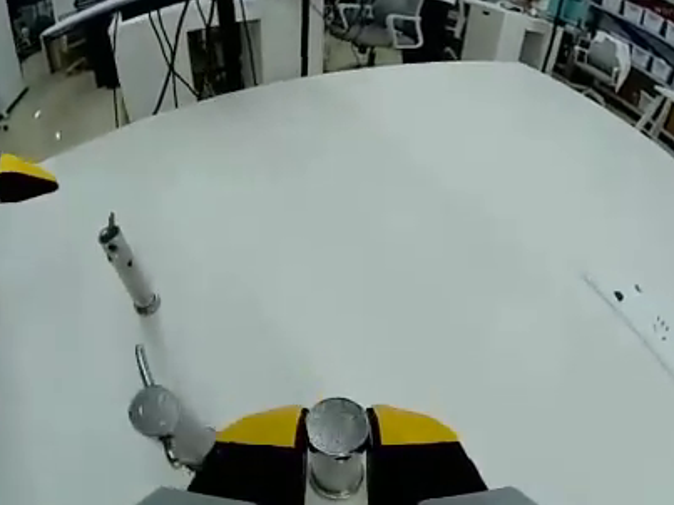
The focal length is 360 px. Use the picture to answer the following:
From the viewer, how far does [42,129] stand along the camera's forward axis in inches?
80.42

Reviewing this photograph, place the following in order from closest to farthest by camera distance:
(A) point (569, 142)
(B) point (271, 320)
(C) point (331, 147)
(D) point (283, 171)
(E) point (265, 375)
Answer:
1. (E) point (265, 375)
2. (B) point (271, 320)
3. (D) point (283, 171)
4. (C) point (331, 147)
5. (A) point (569, 142)

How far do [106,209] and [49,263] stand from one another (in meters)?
0.07

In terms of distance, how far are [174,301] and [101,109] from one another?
9.545 ft

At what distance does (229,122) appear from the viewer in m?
0.37

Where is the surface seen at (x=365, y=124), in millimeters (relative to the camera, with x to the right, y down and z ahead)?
(33, -142, 376)

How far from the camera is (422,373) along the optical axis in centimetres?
18.0

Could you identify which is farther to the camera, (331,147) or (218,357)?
(331,147)

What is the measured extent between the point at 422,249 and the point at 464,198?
8.2cm

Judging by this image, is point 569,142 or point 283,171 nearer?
point 283,171

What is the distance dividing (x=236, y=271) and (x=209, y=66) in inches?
91.34

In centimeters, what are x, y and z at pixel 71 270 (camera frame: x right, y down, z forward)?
(-20.0, 1.3, 21.2)

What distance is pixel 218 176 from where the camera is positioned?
11.65 inches

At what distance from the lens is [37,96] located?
107.45 inches

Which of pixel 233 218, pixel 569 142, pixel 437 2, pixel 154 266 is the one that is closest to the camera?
pixel 154 266

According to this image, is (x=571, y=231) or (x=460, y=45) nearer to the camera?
(x=571, y=231)

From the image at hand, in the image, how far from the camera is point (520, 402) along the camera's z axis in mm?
167

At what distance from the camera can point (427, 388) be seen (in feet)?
0.57

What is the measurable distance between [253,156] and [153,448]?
0.863ft

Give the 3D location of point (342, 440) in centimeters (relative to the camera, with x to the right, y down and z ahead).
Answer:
(0.2, 5.6, 9.6)

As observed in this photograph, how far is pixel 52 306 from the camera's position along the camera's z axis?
7.43 inches

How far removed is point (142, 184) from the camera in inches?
11.26

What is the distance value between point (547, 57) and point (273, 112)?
3.51 metres
